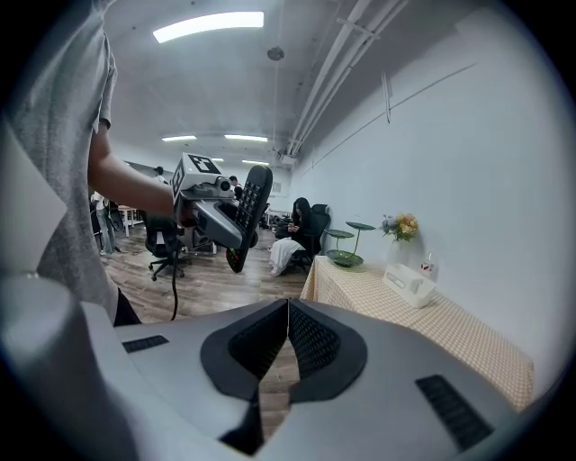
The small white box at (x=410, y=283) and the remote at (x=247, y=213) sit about 0.691 m from each other.
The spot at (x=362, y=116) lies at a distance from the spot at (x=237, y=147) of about 4.524 m.
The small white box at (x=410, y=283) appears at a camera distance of 0.454 m.
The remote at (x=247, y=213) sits 0.168 m from the camera.
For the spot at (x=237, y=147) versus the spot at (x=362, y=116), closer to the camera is the spot at (x=362, y=116).
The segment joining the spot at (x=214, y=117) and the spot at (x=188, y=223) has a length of 4.190 m.
